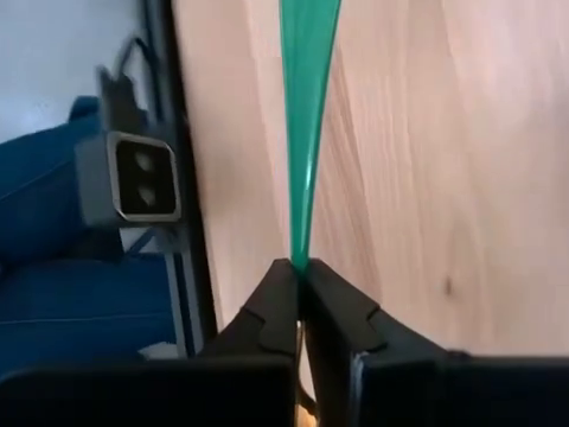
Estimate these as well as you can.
### Camera distance of the green handle at (298, 252)? Roughly is fine.
about 10 centimetres

### Depth-wise, the spot at (300, 56) or the spot at (509, 260): which comes first?
the spot at (300, 56)

### is the camera less than 10 centimetres away from the spot at (496, 172)
Write 1 for yes and 0 for no.
0

### 32 centimetres: is the spot at (68, 255) farther than that from the camera? Write 1 for yes and 0 for no.
1

